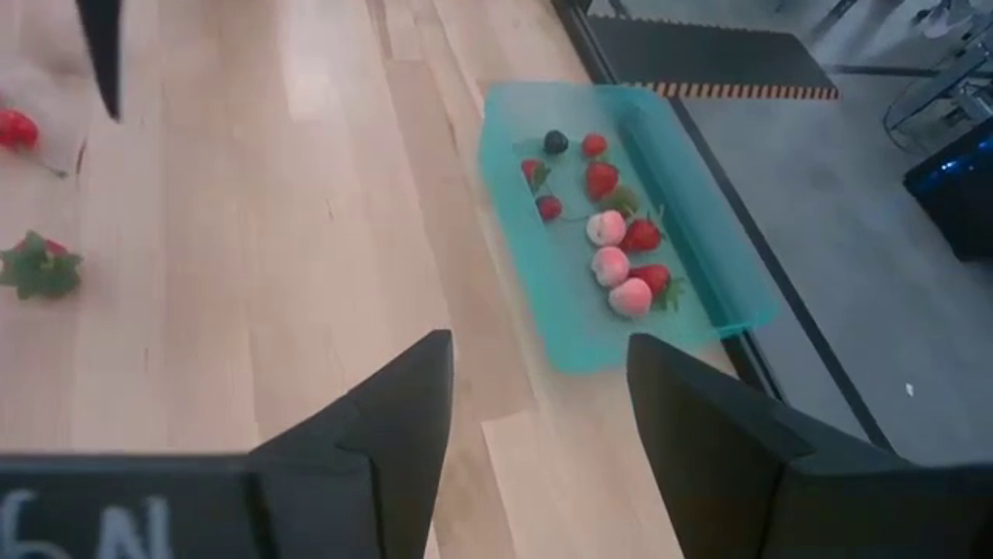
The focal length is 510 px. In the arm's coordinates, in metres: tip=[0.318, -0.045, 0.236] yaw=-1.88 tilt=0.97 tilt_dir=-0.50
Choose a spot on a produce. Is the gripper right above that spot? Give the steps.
Produce: pixel (612, 264)
Going straight down, the gripper lands at: (404, 523)
Error right in the picture ~ 0.150 m
Error up in the picture ~ 0.199 m
Picture right, in the arm's axes = (cos(yaw), sin(yaw)) = (cos(-1.88), sin(-1.88)) = (-0.304, -0.953)
Picture up, in the arm's axes = (-sin(yaw), cos(yaw)) = (0.953, -0.304)
Move = error right * picture right + error up * picture up = 0.150 * (-0.304, -0.953) + 0.199 * (0.953, -0.304) = (0.144, -0.203) m
New position = tip + move = (0.318, -0.045) + (0.144, -0.203) = (0.462, -0.248) m
Distance to move = sqrt(0.144**2 + (-0.203)**2) = 0.249 m
Lined up (within 0.02 m)? 0.249 >= 0.02, so no
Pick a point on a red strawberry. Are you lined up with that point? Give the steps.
Red strawberry: pixel (601, 171)
Going straight down, the gripper lands at: (404, 523)
Error right in the picture ~ 0.149 m
Error up in the picture ~ 0.303 m
Picture right, in the arm's axes = (cos(yaw), sin(yaw)) = (cos(-1.88), sin(-1.88)) = (-0.304, -0.953)
Picture up, in the arm's axes = (-sin(yaw), cos(yaw)) = (0.953, -0.304)
Move = error right * picture right + error up * picture up = 0.149 * (-0.304, -0.953) + 0.303 * (0.953, -0.304) = (0.243, -0.234) m
New position = tip + move = (0.318, -0.045) + (0.243, -0.234) = (0.561, -0.279) m
Distance to move = sqrt(0.243**2 + (-0.234)**2) = 0.337 m
Lined up (within 0.02 m)? 0.337 >= 0.02, so no
